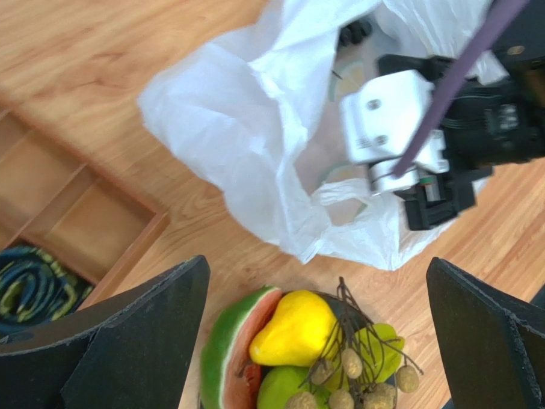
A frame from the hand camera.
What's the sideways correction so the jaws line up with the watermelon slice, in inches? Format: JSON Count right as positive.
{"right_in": -3.2}

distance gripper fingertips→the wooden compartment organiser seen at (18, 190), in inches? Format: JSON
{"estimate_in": 15.5}

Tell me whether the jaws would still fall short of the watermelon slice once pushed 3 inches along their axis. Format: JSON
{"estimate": false}

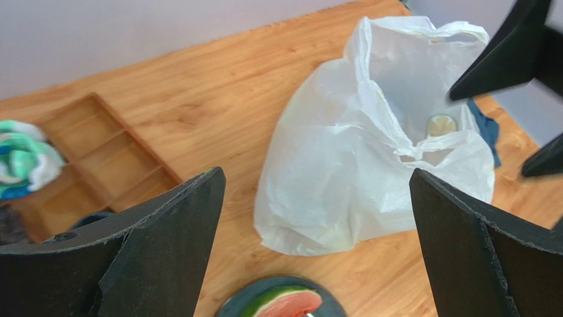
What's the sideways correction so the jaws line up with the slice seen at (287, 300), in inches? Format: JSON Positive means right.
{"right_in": -1.6}

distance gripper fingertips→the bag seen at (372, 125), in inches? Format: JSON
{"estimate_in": 8.0}

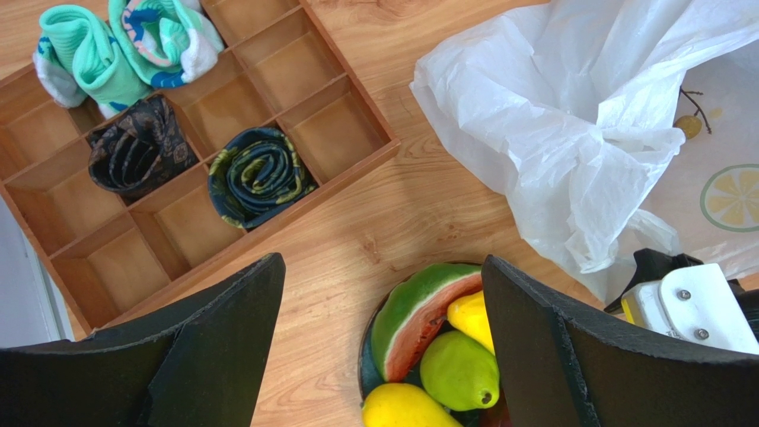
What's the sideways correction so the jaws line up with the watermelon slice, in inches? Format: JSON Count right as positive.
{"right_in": 0.9}

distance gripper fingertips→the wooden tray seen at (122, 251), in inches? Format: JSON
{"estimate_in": 14.8}

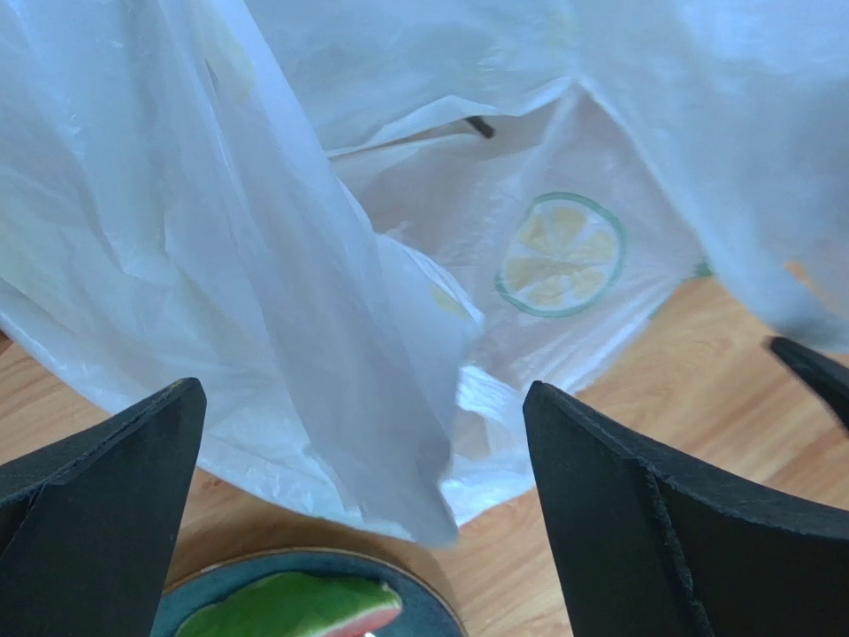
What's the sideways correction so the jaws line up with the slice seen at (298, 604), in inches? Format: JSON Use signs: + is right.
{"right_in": -1.2}

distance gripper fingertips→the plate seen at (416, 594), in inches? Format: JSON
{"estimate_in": 7.2}

